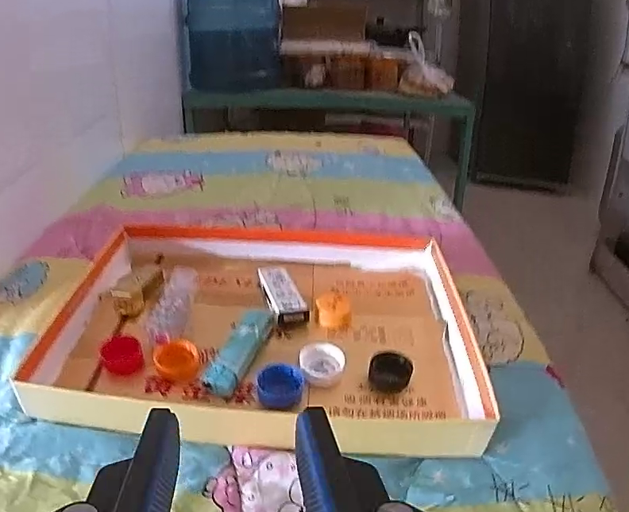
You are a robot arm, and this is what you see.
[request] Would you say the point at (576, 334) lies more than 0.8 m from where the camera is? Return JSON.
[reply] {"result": true}
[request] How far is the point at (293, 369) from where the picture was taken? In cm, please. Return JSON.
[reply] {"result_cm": 31.3}
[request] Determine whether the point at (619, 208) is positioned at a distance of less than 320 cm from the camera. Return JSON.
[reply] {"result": true}
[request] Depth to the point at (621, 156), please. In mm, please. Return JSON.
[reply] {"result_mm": 1426}
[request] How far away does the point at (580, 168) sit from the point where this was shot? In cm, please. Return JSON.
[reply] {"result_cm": 232.1}
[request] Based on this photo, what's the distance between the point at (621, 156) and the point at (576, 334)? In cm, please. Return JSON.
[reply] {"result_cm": 65.7}
